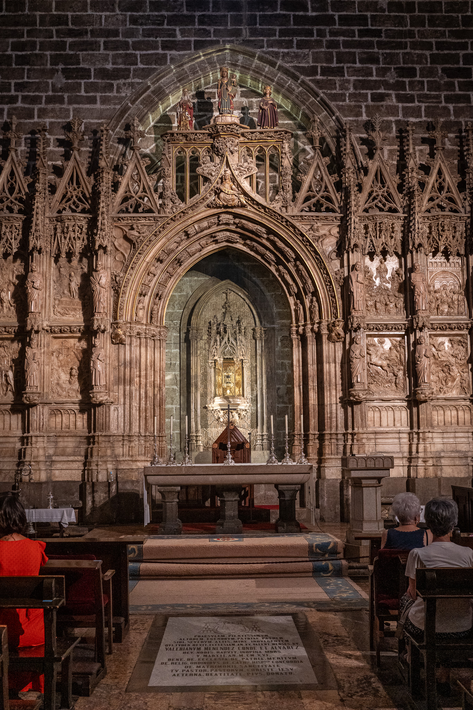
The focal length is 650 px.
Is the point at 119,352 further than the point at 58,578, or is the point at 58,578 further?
the point at 119,352

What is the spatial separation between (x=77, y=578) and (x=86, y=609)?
0.27 m

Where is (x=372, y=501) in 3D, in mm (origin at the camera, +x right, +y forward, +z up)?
(2024, 9742, -2181)

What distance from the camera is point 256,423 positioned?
16188 millimetres

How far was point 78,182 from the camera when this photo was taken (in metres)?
13.8

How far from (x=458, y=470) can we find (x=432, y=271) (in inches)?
163

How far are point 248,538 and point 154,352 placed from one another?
5.33 meters

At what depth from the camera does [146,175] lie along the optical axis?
13.8 metres

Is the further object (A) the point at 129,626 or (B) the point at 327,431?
(B) the point at 327,431

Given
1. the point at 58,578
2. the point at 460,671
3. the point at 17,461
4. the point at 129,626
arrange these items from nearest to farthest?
the point at 58,578, the point at 460,671, the point at 129,626, the point at 17,461

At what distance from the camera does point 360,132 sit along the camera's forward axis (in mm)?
14625

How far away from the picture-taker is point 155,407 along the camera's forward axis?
1388 cm

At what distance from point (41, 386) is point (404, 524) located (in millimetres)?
9027

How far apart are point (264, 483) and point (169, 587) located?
287 cm

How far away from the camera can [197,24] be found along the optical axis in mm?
14906

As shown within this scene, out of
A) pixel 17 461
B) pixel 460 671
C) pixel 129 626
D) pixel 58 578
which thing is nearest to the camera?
pixel 58 578

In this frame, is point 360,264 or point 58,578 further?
point 360,264

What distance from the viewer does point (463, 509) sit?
11820mm

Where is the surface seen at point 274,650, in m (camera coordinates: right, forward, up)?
(0.33, 5.67, -2.56)

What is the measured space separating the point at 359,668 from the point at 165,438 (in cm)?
925

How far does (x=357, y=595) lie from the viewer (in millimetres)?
7770

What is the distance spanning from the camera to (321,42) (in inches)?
586

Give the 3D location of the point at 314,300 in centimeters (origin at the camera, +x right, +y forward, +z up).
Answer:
(165, 1394, 116)
